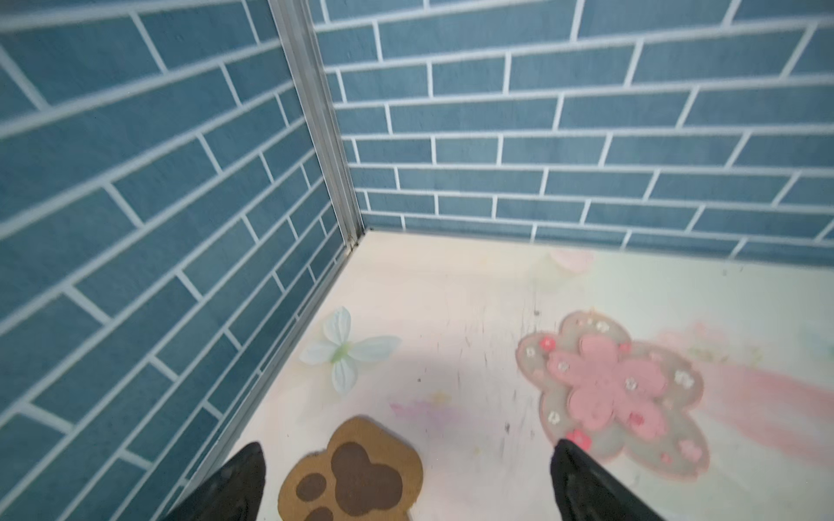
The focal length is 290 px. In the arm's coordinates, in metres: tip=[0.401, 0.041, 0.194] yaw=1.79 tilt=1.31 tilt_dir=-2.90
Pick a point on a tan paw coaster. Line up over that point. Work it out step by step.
Tan paw coaster: pixel (357, 474)
Where the gripper would land: below the image
Offset right in the image: about -0.058 m
Offset up in the image: about 0.043 m
Image right, in the arm's axes = (cos(yaw), sin(yaw)) = (cos(1.79), sin(1.79)) = (-0.217, 0.976)
Image up, in the arm's axes = (-sin(yaw), cos(yaw)) = (-0.976, -0.217)
Move = offset right * image right + offset up * image up = -0.058 * (-0.217, 0.976) + 0.043 * (-0.976, -0.217) = (-0.029, -0.066) m
Goal = tip + move = (0.401, 0.041) + (-0.029, -0.066) = (0.372, -0.025) m
Length of the move = sqrt((-0.029)^2 + (-0.066)^2) = 0.072 m
Already lined up (within 0.02 m)? 0.072 >= 0.02, so no
